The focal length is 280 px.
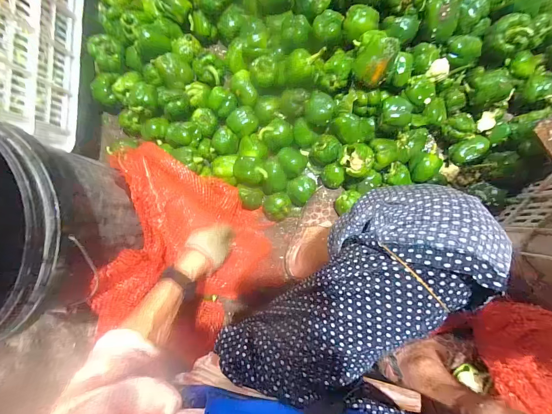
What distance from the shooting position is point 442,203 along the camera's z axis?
242 millimetres

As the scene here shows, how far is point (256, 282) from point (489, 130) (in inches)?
23.28

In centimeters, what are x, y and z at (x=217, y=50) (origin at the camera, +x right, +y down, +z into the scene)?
(-14.7, -39.3, 69.7)

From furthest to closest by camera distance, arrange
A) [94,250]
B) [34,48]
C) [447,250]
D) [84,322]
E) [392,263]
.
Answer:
[84,322]
[34,48]
[94,250]
[392,263]
[447,250]

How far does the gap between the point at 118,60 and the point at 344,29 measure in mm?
511

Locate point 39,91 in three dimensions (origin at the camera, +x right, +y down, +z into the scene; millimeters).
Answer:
(-452, -220, 529)

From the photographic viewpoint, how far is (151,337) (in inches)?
14.11

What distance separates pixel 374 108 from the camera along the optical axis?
56.5 centimetres

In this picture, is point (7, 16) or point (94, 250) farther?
point (7, 16)

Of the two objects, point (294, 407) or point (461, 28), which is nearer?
point (294, 407)

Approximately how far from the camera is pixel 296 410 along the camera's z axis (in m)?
0.254

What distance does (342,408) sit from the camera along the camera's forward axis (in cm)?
26.1

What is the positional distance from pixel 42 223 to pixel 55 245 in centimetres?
3.2

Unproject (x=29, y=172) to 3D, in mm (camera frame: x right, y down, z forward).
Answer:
(-299, -42, 336)

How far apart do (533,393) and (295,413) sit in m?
0.523

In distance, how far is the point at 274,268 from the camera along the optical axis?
60.6 cm

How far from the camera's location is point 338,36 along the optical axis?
1.890ft

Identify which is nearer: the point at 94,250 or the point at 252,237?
the point at 94,250

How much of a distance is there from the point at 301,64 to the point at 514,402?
2.502ft

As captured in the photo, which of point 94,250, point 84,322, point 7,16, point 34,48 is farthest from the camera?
point 84,322

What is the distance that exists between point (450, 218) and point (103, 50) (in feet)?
2.454

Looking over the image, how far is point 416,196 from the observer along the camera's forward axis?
26.1 cm

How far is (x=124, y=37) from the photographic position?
2.080ft
